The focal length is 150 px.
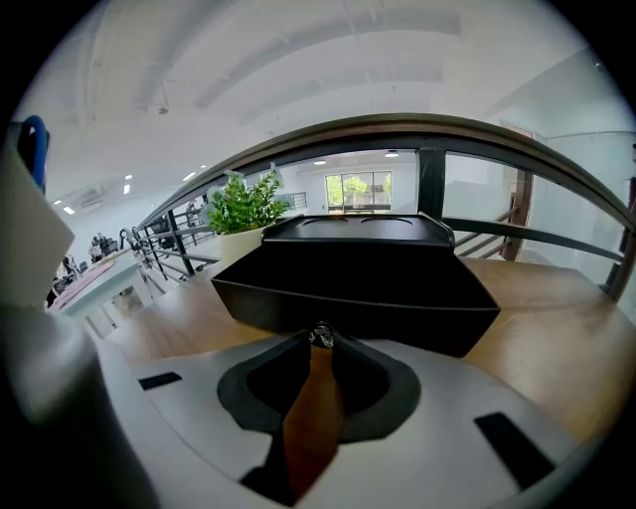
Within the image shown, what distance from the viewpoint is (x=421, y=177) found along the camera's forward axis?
0.893ft

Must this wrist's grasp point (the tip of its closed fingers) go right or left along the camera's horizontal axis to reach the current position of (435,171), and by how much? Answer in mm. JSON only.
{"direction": "right", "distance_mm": 261}

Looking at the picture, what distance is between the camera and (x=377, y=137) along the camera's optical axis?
27.2cm

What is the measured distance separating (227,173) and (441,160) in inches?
17.04

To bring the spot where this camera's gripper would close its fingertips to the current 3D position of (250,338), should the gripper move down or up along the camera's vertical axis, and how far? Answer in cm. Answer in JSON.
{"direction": "down", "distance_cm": 3.7}

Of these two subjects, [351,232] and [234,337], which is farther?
[351,232]

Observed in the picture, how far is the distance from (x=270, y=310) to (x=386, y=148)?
379mm

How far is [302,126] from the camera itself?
0.314m

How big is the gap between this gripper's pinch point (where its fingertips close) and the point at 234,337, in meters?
0.102

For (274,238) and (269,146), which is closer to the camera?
(274,238)

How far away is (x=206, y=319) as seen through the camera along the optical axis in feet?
0.552

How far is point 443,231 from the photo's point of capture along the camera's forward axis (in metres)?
0.149

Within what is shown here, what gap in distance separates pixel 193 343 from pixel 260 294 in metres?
0.116

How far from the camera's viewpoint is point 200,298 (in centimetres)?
21.3

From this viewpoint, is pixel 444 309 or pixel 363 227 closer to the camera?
pixel 444 309

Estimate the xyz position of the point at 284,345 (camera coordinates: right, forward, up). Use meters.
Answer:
(-0.020, 0.080, -0.053)

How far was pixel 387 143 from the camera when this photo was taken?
27.0 centimetres

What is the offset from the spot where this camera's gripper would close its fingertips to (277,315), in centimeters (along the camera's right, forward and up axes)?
(-3.2, 2.9, -0.4)

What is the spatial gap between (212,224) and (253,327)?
22.0cm

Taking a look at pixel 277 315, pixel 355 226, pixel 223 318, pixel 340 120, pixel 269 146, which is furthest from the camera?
pixel 269 146

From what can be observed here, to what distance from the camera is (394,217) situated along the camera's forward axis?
255 millimetres

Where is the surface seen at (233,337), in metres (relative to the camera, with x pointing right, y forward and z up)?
(-0.096, 0.143, -0.092)

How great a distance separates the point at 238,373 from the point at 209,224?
29.5 cm

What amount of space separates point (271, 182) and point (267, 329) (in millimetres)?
280

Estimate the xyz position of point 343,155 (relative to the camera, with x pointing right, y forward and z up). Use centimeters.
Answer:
(6.0, 33.0, 24.8)

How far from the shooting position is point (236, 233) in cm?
26.4

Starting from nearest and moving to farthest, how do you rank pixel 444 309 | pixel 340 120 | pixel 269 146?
pixel 444 309 → pixel 340 120 → pixel 269 146
